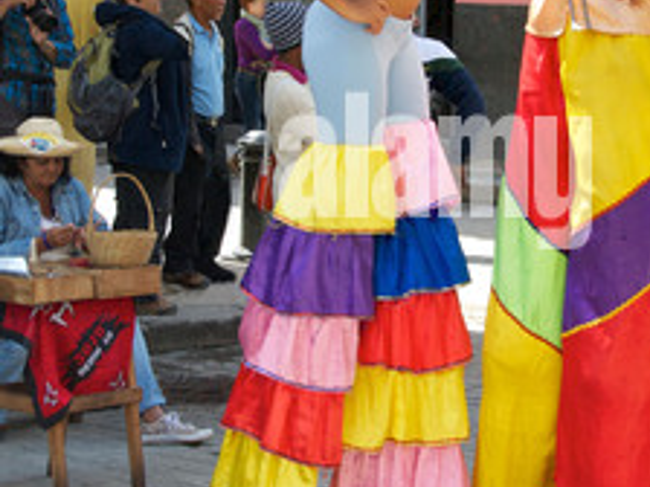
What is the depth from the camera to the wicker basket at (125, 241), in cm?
507.0
